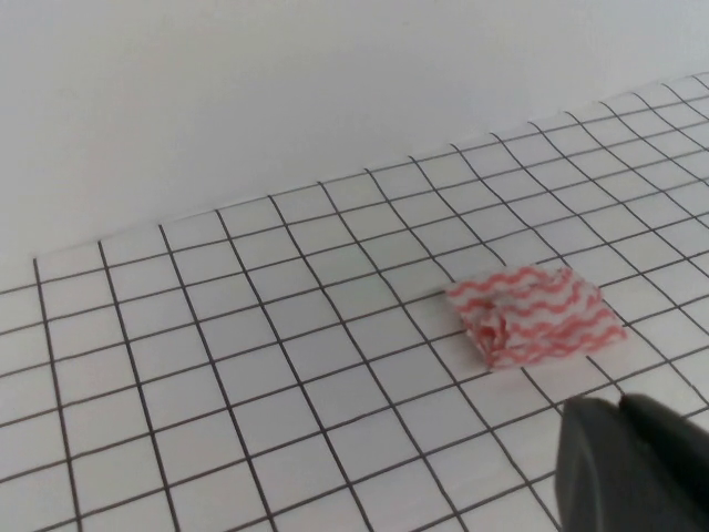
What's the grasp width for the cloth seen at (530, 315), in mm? Close to 105 millimetres.
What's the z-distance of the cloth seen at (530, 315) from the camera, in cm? Roughly 48.8 centimetres from the viewpoint.
